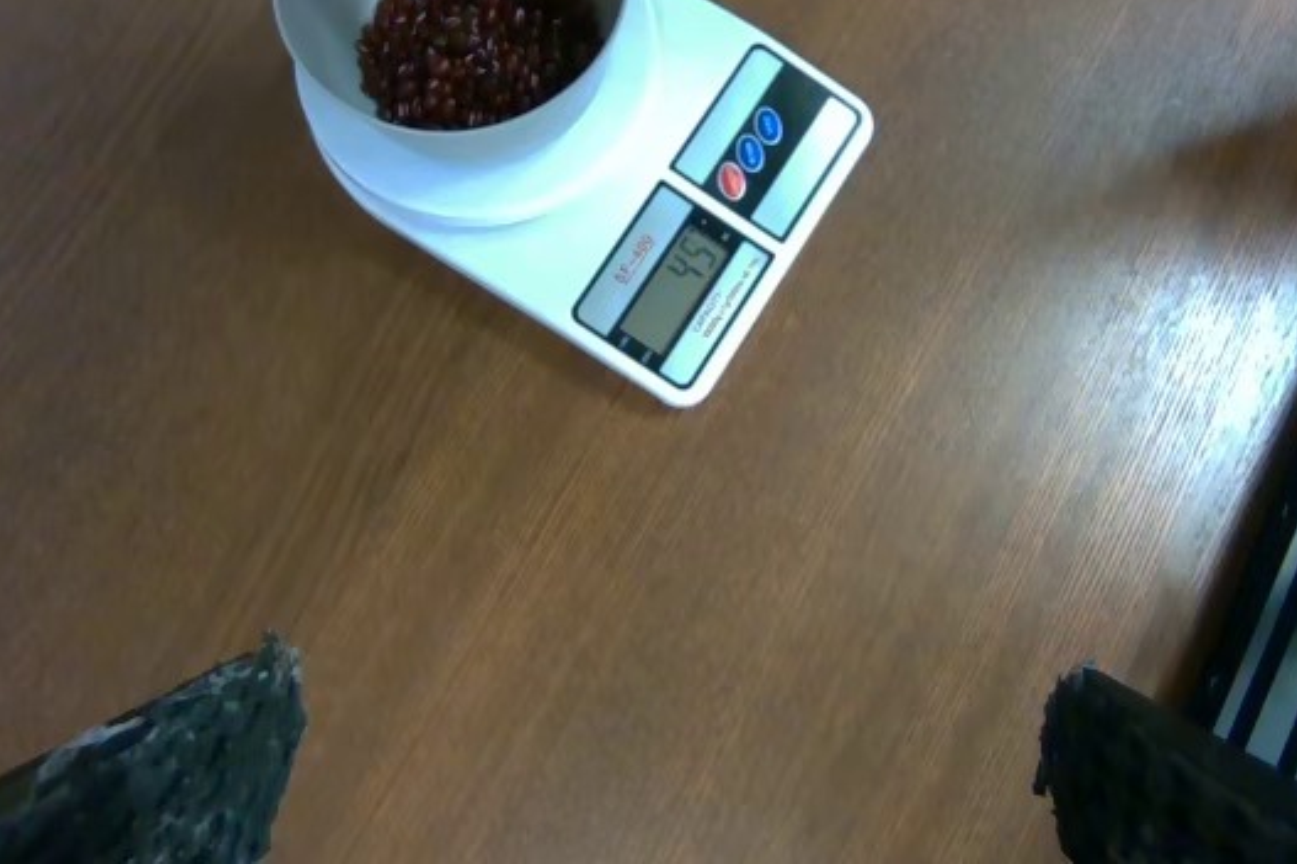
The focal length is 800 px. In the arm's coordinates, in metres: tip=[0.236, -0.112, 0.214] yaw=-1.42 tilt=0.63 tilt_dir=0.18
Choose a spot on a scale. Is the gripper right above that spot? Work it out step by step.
Scale: pixel (631, 232)
Where the gripper would land: (693, 606)
Gap right in the picture ≈ -0.026 m
Gap up in the picture ≈ 0.148 m
Picture right, in the arm's axes = (cos(yaw), sin(yaw)) = (cos(-1.42), sin(-1.42)) = (0.150, -0.989)
Picture up, in the arm's axes = (-sin(yaw), cos(yaw)) = (0.989, 0.150)
Move = gap right · picture right + gap up · picture up = -0.026 · (0.150, -0.989) + 0.148 · (0.989, 0.150) = (0.142, 0.048) m
Target = tip + move = (0.236, -0.112) + (0.142, 0.048) = (0.378, -0.064) m
Length of the move = √(0.142² + 0.048²) = 0.150 m
Lined up (within 0.02 m)? 0.150 ≥ 0.02, so no
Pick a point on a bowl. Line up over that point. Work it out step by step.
Bowl: pixel (331, 25)
Where the gripper would land: (693, 606)
Gap right in the picture ≈ -0.134 m
Gap up in the picture ≈ 0.209 m
Picture right, in the arm's axes = (cos(yaw), sin(yaw)) = (cos(-1.42), sin(-1.42)) = (0.150, -0.989)
Picture up, in the arm's axes = (-sin(yaw), cos(yaw)) = (0.989, 0.150)
Move = gap right · picture right + gap up · picture up = -0.134 · (0.150, -0.989) + 0.209 · (0.989, 0.150) = (0.187, 0.164) m
Target = tip + move = (0.236, -0.112) + (0.187, 0.164) = (0.423, 0.052) m
Length of the move = √(0.187² + 0.164²) = 0.249 m
Lined up already (within 0.02 m)? 0.249 ≥ 0.02, so no
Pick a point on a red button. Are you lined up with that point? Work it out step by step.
Red button: pixel (729, 176)
Where the gripper would land: (693, 606)
Gap right in the picture ≈ 0.013 m
Gap up in the picture ≈ 0.174 m
Picture right, in the arm's axes = (cos(yaw), sin(yaw)) = (cos(-1.42), sin(-1.42)) = (0.150, -0.989)
Picture up, in the arm's axes = (-sin(yaw), cos(yaw)) = (0.989, 0.150)
Move = gap right · picture right + gap up · picture up = 0.013 · (0.150, -0.989) + 0.174 · (0.989, 0.150) = (0.174, 0.013) m
Target = tip + move = (0.236, -0.112) + (0.174, 0.013) = (0.410, -0.099) m
Length of the move = √(0.174² + 0.013²) = 0.174 m
Lined up (within 0.02 m)? 0.174 ≥ 0.02, so no
